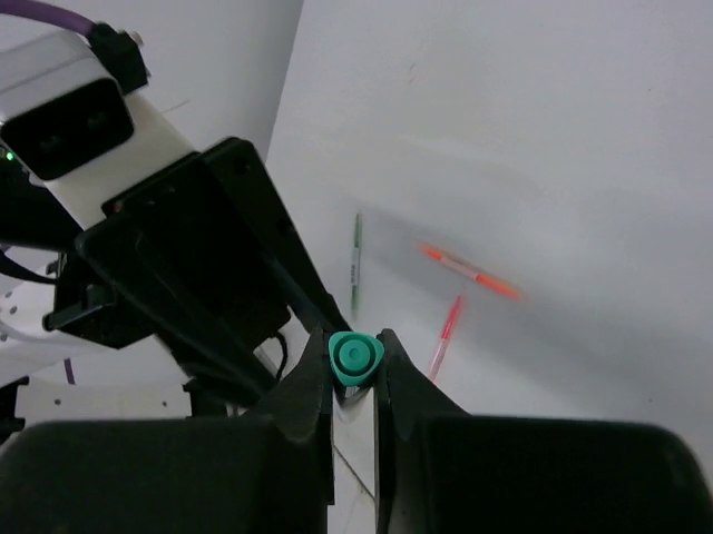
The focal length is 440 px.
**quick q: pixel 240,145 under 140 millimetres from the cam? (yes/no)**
No

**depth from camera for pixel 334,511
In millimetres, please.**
552 millimetres

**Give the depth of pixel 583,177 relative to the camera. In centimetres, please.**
34.2 centimetres

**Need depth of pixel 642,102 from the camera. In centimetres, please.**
31.2 centimetres

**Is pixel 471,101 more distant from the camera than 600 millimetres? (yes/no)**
No

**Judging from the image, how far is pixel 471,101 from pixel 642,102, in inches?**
6.5 inches

